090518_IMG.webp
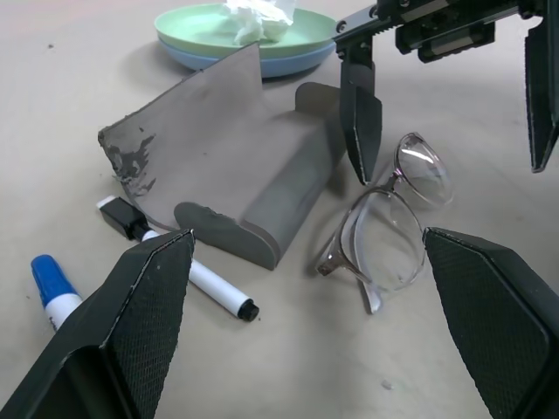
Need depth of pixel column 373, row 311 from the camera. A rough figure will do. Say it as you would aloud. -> one hundred forty millimetres
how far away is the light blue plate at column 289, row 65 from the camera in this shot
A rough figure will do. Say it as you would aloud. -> three hundred one millimetres
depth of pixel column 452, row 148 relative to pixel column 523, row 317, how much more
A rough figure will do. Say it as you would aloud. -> one hundred sixty-four millimetres
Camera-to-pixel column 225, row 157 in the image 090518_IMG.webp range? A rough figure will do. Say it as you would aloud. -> two hundred seventeen millimetres
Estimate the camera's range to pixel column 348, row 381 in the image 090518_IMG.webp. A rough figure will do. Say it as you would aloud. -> one hundred nineteen millimetres
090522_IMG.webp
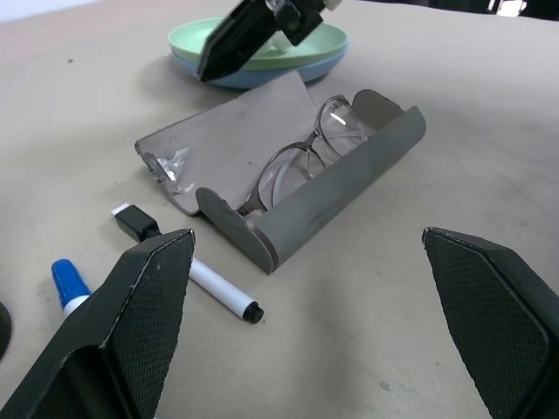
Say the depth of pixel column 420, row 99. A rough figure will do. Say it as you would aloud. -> two hundred ninety-seven millimetres
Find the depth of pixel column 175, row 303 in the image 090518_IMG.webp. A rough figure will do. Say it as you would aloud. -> eighty-eight millimetres
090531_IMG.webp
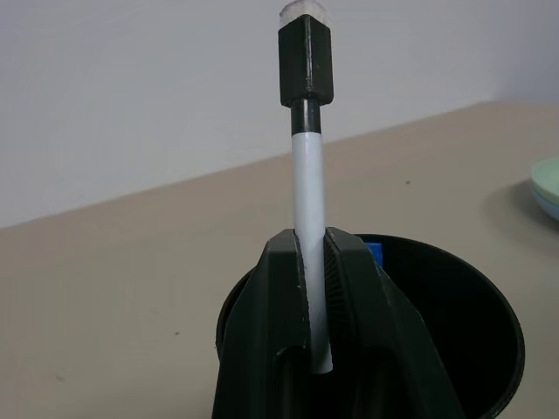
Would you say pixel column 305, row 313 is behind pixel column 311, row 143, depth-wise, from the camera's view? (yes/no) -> no
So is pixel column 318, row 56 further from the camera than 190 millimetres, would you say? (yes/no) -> no
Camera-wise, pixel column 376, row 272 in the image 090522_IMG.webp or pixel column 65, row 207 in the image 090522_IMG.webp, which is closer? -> pixel column 376, row 272 in the image 090522_IMG.webp
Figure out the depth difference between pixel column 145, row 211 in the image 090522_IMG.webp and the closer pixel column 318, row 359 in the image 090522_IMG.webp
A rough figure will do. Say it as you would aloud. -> sixty-four millimetres
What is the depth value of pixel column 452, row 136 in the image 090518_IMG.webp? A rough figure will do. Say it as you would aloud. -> two hundred thirty-eight millimetres
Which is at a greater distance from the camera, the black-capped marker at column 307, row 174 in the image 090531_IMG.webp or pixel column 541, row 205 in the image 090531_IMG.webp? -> pixel column 541, row 205 in the image 090531_IMG.webp
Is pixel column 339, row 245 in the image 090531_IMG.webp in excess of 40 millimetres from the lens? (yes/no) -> yes
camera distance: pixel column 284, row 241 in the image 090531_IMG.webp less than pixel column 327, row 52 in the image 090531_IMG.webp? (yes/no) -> yes
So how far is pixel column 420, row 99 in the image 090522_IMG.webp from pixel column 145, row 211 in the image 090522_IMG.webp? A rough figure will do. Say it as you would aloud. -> two hundred forty-three millimetres
